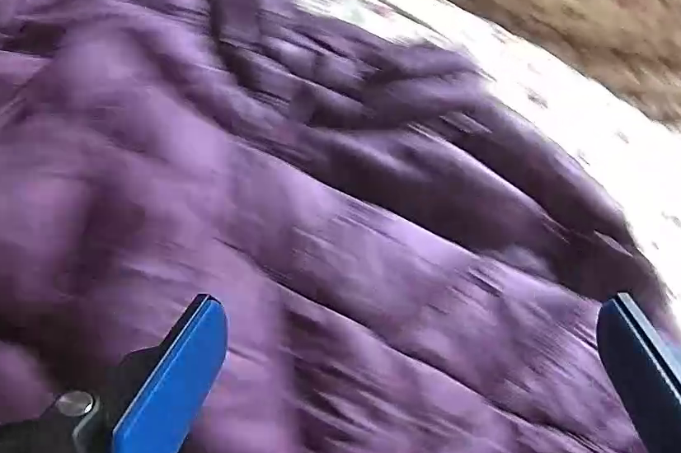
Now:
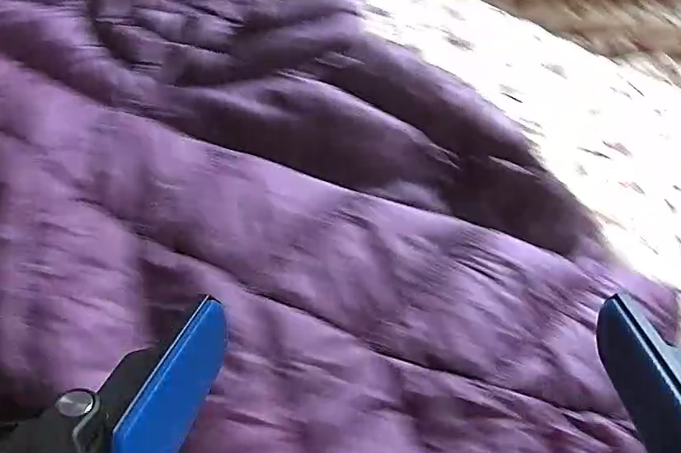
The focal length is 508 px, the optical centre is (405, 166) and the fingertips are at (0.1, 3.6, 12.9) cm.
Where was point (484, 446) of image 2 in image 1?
out of view
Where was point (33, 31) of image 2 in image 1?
[150, 40]
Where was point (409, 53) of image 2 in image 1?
[528, 124]
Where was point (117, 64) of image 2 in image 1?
[241, 92]
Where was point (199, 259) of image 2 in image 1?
[339, 311]
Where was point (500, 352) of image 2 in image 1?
[601, 414]
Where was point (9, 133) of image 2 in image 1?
[144, 157]
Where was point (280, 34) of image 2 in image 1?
[409, 86]
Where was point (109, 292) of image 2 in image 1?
[251, 339]
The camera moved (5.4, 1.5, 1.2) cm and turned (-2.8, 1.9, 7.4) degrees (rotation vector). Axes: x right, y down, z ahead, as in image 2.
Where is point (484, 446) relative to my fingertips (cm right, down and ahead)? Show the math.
Match in image 1: out of view, so can't triangulate
Estimated depth ≈ 16.2 cm
Right of the camera ≈ 2.8 cm
Down from the camera ≈ 10.2 cm
From the fingertips = (right, down, depth) − fingertips = (2.8, 10.2, 16.2) − (0.1, 3.6, 12.9) = (2.7, 6.6, 3.3) cm
Between the fingers? no
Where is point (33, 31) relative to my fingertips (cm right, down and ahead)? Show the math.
Match in image 1: (150, 40)
Lens distortion: too large to triangulate
Estimated depth ≈ 21.4 cm
Right of the camera ≈ -20.3 cm
Down from the camera ≈ -7.3 cm
From the fingertips = (right, down, depth) − fingertips = (-20.3, -7.3, 21.4) − (0.1, 3.6, 12.9) = (-20.4, -10.9, 8.5) cm
Between the fingers? no
